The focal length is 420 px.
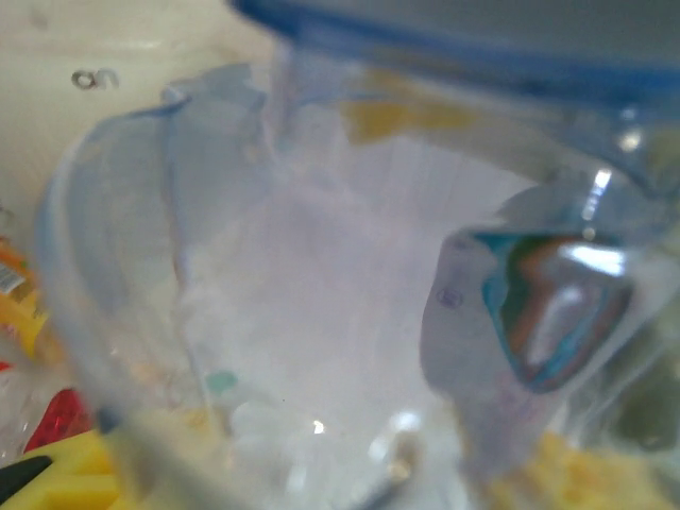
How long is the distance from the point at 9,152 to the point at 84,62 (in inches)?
4.42

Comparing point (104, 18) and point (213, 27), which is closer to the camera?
point (104, 18)

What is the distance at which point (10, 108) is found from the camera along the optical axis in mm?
242

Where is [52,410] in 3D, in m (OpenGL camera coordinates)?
(-0.193, -0.105, -0.277)

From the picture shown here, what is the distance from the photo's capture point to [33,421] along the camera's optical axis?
28.0 cm

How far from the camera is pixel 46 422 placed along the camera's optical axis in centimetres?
27.2

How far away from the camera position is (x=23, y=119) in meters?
0.248

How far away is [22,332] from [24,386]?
0.142 feet

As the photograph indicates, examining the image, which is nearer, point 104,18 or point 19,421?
point 104,18

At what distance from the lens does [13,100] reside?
237 millimetres

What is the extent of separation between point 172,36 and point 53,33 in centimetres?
5.6

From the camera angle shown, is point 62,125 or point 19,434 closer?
point 62,125

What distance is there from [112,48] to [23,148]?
0.108 metres

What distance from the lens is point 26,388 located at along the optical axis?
0.971ft

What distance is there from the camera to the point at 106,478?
0.059m

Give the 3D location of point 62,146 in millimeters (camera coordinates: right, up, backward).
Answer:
(-178, 69, -264)

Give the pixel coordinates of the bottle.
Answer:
[320, 299]

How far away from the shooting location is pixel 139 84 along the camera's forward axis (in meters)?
0.241
